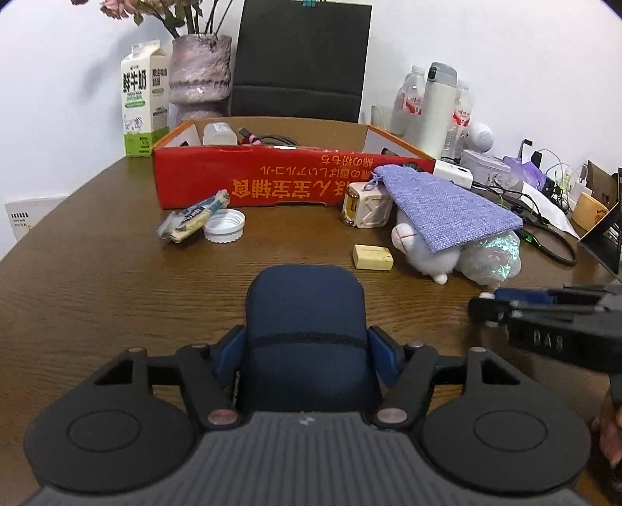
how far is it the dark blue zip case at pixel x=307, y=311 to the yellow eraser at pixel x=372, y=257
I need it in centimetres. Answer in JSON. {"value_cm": 11.2}
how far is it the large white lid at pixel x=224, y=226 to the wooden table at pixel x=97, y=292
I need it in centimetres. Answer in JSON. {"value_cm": 12.5}
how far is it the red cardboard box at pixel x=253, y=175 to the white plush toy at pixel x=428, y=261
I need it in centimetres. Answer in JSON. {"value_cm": 19.2}
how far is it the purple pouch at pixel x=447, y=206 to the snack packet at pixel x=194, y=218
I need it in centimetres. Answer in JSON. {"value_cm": 21.6}
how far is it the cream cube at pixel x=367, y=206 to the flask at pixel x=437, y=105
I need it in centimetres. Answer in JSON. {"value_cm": 37.4}
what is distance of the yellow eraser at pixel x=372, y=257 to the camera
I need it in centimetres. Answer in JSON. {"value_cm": 23.6}
